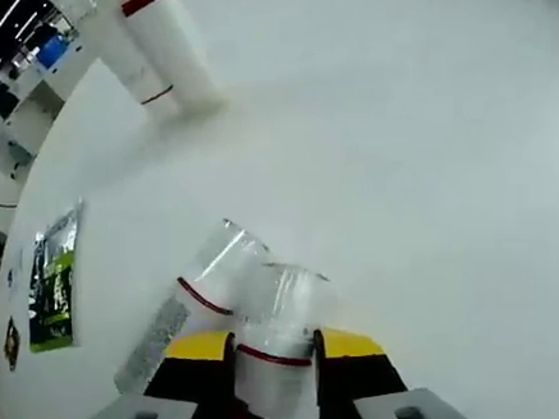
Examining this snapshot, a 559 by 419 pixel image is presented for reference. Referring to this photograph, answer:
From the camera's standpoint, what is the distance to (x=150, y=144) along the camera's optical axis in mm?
272

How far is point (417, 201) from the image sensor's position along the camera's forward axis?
0.160 m

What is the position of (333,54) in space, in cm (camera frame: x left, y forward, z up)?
(-5.9, 25.6, 16.9)

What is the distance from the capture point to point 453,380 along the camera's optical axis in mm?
104

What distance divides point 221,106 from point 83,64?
2.701 meters

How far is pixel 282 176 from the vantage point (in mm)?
198

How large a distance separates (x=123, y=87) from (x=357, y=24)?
403mm

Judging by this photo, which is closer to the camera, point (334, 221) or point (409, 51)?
point (334, 221)

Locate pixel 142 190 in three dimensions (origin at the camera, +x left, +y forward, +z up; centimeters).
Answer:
(13.3, 24.0, 1.9)

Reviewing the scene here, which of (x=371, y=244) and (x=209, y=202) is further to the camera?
(x=209, y=202)

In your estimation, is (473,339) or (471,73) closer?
(473,339)

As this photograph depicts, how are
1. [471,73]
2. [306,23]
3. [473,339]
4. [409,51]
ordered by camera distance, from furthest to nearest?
[306,23], [409,51], [471,73], [473,339]

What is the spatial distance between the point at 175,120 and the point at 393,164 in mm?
221

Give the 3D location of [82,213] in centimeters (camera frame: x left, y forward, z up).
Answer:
(23.3, 25.9, -0.4)

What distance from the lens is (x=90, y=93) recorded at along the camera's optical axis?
0.476m

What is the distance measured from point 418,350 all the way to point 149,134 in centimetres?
32.7

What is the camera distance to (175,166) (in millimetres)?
239

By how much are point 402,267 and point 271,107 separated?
17.7 centimetres

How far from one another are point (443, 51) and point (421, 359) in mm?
294

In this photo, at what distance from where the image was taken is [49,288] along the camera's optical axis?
226 millimetres

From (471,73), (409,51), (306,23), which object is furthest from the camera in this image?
(306,23)

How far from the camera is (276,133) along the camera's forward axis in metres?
0.220

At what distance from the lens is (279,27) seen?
1.061ft
